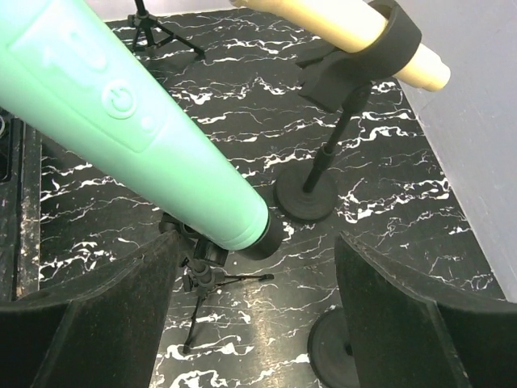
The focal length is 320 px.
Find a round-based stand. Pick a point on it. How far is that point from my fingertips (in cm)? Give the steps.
Where the fingertips would meet: pixel (255, 239), depth ≈ 14.9 cm
Round-based stand: pixel (305, 208), depth ≈ 52.5 cm
Ahead = object depth - fingertip depth = 52.5 - 14.9 = 37.6 cm
Right of the fingertips ≈ 7.9 cm
Down from the fingertips ≈ -0.2 cm
Total distance = sqrt(ahead^2 + right^2 + down^2) = sqrt(37.6^2 + 7.9^2 + (-0.2)^2) = 38.4 cm
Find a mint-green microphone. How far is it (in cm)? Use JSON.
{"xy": [73, 81], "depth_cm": 7.4}
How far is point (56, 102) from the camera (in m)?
0.075
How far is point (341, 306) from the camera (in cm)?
48.2
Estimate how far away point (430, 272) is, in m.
0.514
